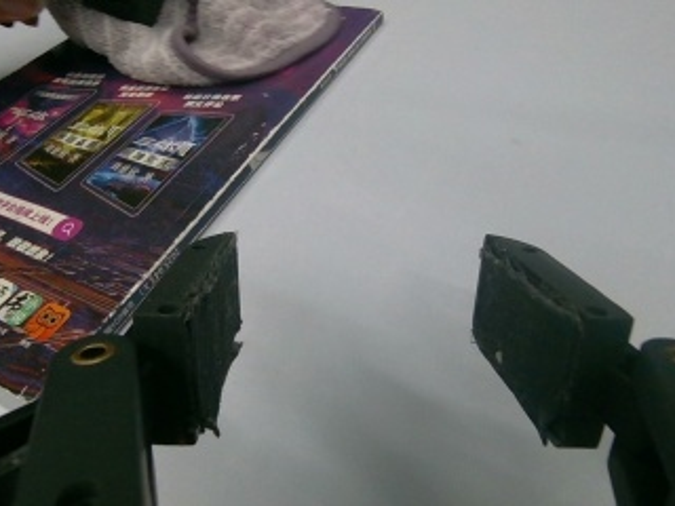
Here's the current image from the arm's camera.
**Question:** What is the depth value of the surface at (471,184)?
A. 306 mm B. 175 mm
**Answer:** B. 175 mm

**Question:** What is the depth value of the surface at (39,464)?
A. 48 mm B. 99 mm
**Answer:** A. 48 mm

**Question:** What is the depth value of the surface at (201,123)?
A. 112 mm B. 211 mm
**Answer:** B. 211 mm

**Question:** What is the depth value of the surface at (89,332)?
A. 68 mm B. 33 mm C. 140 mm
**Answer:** C. 140 mm

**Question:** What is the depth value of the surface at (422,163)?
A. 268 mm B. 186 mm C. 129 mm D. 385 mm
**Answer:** B. 186 mm

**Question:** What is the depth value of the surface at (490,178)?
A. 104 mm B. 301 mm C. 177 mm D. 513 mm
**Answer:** C. 177 mm

